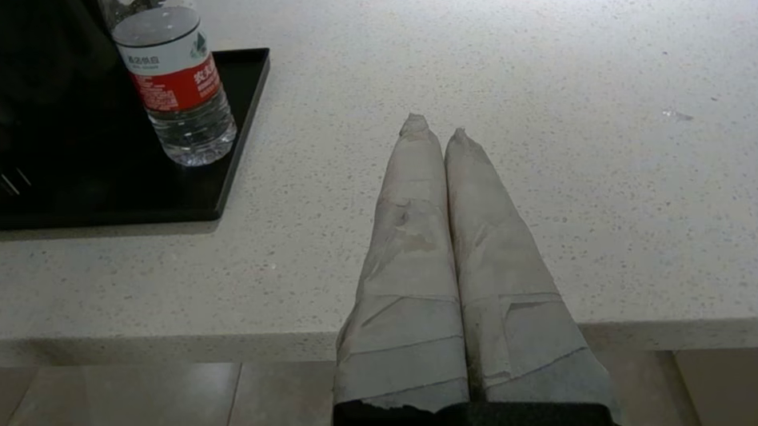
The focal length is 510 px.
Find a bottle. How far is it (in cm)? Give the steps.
Position in the image: (152, 19)
Edge pixels: (114, 41), (196, 12)
Apparent span = √((196 - 114)² + (41 - 12)²) = 87 px
Actual span ≈ 6.1 cm
Depth = focal length × actual span / apparent span = 510 × 6.1 / 87 = 35.8 cm
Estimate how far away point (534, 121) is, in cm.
45.2
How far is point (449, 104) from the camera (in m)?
0.474
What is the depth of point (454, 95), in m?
0.484
